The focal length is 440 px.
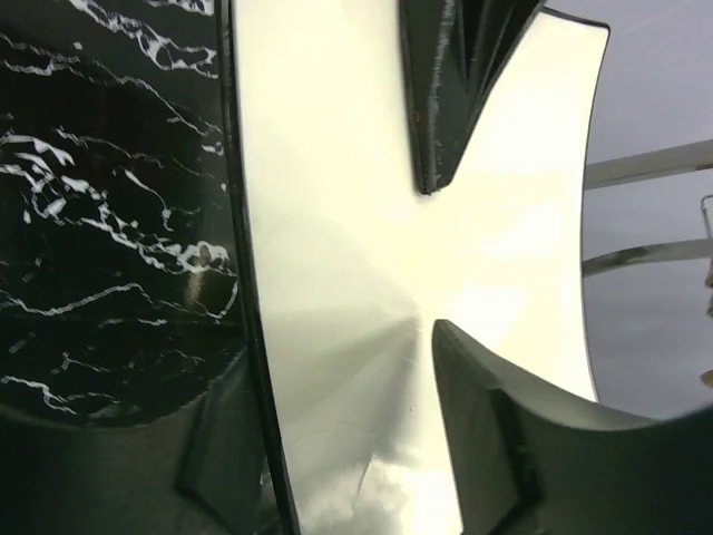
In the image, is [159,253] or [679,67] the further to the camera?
[679,67]

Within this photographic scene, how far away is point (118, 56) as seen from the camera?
305mm

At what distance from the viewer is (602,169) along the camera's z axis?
35.6cm

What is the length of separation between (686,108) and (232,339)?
649 millimetres

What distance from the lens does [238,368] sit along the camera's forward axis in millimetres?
102

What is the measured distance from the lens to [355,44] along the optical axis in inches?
4.81

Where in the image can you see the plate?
[357,223]

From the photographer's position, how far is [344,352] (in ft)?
0.404

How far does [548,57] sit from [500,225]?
7.8 cm

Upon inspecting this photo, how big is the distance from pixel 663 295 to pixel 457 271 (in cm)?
55.1

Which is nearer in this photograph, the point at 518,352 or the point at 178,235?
the point at 518,352

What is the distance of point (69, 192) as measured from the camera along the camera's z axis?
27.5 centimetres

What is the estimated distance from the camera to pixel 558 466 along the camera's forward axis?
5.6 cm

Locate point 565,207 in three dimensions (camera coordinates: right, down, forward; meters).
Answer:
(0.103, -0.033, 0.219)

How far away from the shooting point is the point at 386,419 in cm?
13.0

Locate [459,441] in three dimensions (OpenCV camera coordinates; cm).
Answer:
(2.5, 4.3, 11.1)

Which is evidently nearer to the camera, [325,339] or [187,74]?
[325,339]

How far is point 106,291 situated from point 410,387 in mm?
239
